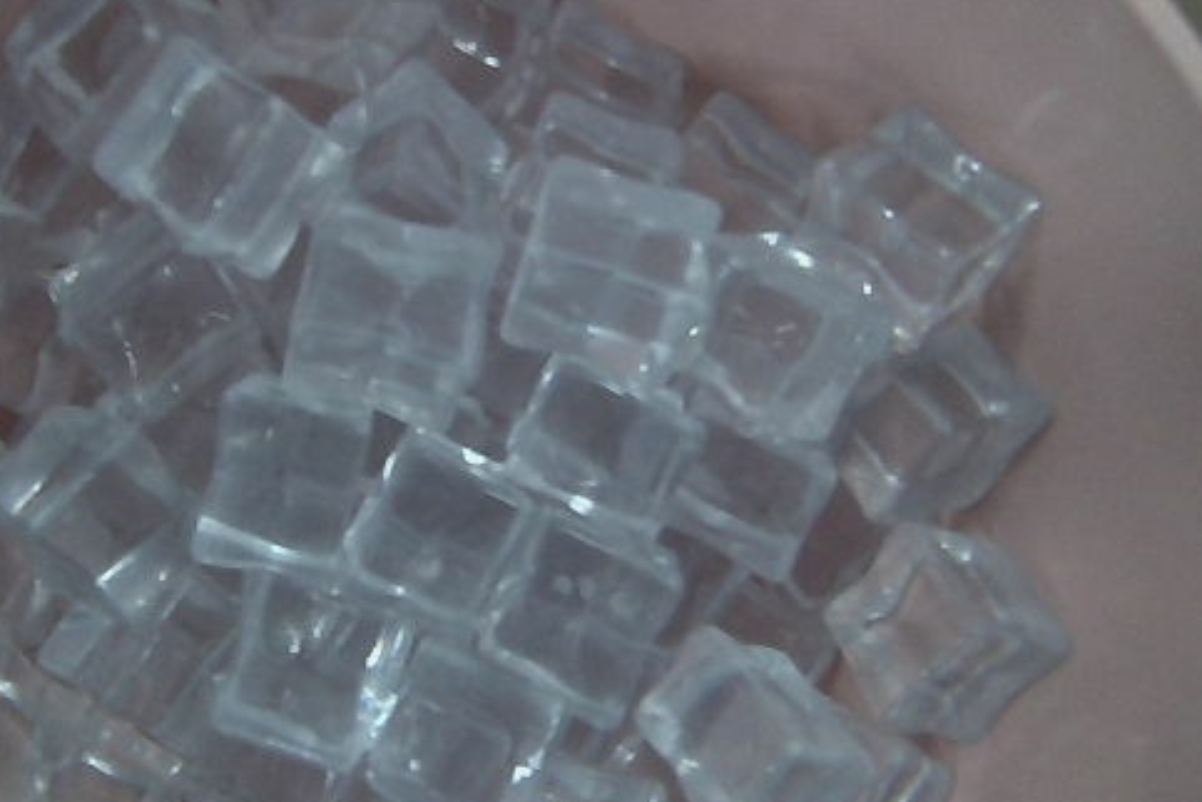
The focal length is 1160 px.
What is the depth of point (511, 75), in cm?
16.6
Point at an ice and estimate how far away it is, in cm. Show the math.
Pixel: (946, 631)
Edges: (867, 698), (1011, 564)
Apparent size = √((1011 - 867)² + (698 - 564)²) = 197 px
Real size ≈ 2.9 cm
Depth = focal length · real size / apparent size = 1160 · 2.9 / 197 = 17.1 cm
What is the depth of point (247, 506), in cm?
15.6
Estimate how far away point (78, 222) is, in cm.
15.6
